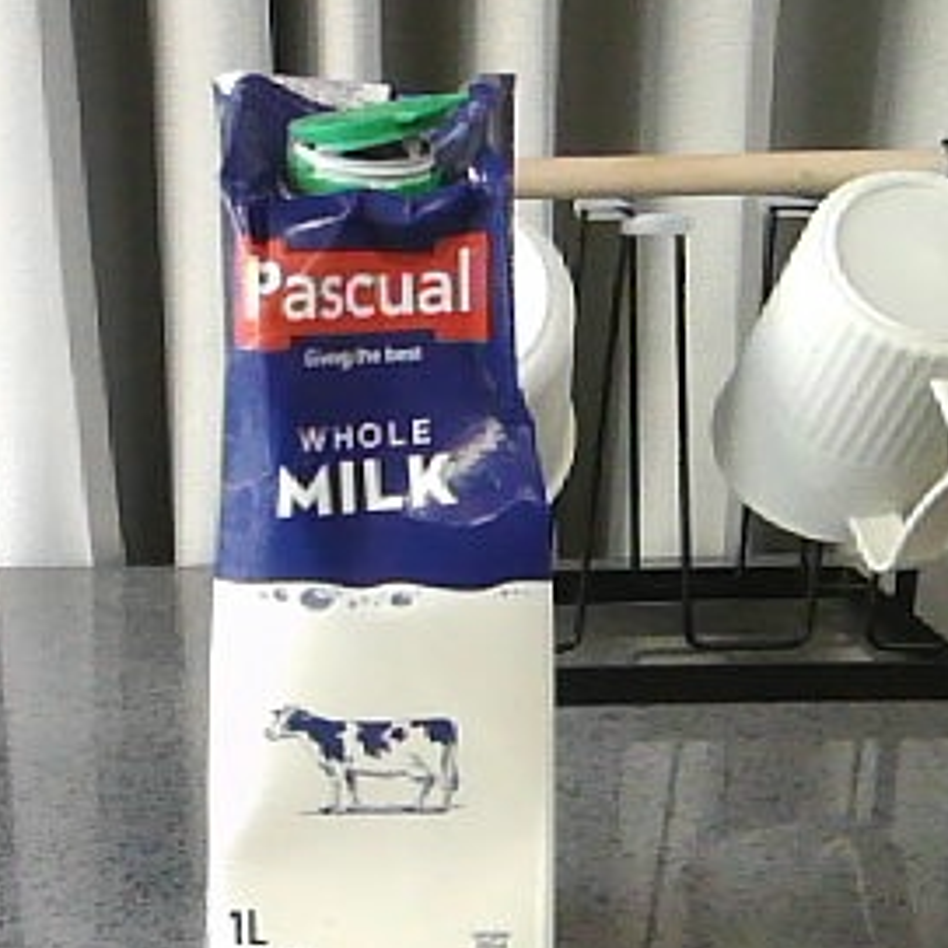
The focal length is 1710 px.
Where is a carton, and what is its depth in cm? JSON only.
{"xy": [383, 554], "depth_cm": 32.5}
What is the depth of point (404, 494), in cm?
32.5
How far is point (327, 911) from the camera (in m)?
0.349
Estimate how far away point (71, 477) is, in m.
0.755
